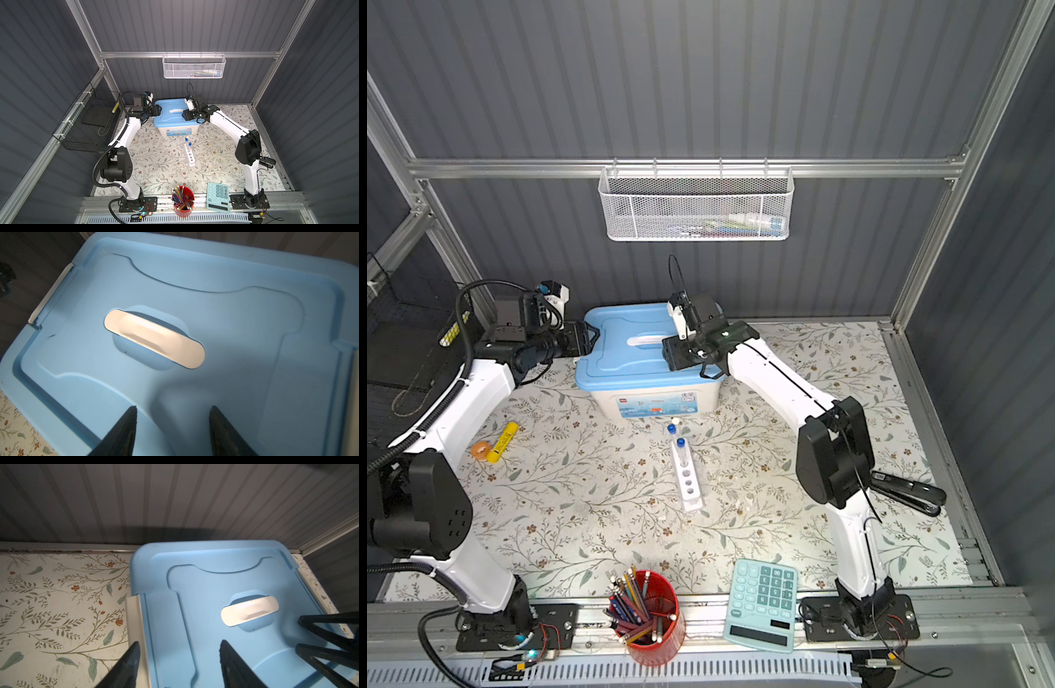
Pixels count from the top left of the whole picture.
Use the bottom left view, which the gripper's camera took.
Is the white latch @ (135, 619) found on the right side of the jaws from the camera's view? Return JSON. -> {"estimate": false}
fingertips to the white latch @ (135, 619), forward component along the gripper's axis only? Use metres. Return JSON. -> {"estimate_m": 0.045}
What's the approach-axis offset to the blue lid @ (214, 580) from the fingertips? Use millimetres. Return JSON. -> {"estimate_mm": 105}
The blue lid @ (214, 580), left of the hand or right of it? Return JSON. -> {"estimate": "right"}
